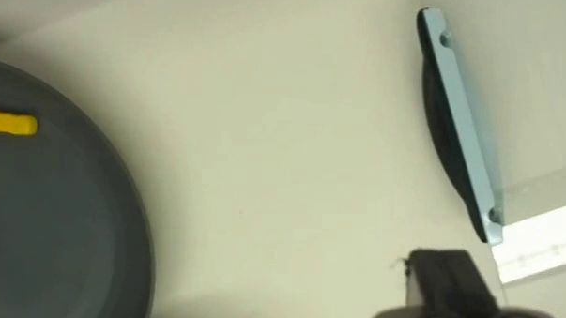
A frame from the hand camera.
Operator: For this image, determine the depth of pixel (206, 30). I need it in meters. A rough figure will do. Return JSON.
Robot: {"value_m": 0.43}
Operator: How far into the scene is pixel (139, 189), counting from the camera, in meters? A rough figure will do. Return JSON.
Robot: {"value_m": 0.45}
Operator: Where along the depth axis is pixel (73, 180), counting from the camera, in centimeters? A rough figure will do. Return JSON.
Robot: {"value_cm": 44}
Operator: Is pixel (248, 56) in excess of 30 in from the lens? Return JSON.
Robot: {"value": false}
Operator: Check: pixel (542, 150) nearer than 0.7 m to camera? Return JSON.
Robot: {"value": true}
